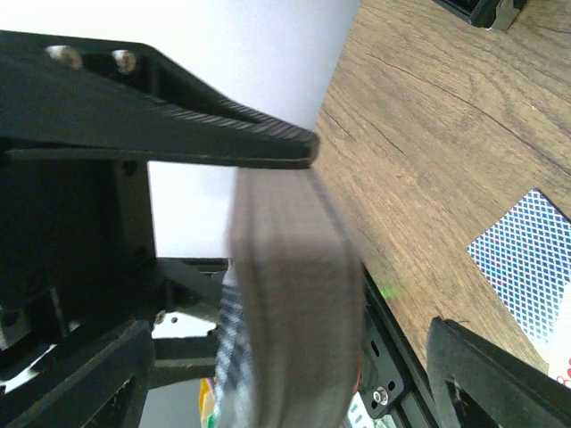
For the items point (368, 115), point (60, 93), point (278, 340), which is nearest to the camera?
point (278, 340)

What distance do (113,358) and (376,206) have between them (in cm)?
31.7

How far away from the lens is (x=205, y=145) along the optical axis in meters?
0.08

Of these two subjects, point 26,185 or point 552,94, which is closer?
point 26,185

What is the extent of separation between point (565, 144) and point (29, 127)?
25.3 cm

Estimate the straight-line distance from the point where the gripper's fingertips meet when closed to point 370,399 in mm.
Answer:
291

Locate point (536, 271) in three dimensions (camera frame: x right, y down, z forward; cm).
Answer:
(15.4, 3.5, 21.0)

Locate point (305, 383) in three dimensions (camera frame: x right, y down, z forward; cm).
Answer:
(0.3, 2.6, 5.3)

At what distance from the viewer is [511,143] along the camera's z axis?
0.23 m

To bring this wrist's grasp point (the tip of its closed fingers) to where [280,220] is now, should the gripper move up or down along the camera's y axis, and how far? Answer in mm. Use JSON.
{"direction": "up", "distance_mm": 33}

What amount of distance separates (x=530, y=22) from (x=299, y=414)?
278mm

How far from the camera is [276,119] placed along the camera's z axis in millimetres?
95

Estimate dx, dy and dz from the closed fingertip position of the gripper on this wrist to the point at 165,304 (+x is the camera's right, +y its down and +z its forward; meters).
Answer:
(-0.050, 0.003, 0.048)

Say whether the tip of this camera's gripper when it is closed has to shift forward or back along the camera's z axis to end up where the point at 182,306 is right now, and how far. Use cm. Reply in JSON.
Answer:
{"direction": "forward", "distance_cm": 4.6}

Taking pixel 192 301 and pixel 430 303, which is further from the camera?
pixel 430 303

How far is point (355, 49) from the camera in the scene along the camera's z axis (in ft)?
1.36

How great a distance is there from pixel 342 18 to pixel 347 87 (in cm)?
12.5

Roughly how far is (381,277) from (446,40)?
0.22 metres

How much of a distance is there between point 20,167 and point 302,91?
19.15 inches

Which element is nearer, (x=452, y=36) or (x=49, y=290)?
(x=49, y=290)

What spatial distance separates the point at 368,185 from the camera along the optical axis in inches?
14.71

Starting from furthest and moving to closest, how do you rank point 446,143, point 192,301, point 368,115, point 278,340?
point 368,115 → point 446,143 → point 192,301 → point 278,340

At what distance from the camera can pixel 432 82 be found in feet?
0.98

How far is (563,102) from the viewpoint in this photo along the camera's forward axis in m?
0.20

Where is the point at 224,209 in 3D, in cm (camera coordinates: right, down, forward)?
(-11.0, -0.7, 64.4)

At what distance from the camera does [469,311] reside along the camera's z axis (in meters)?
0.25

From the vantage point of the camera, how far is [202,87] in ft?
0.34
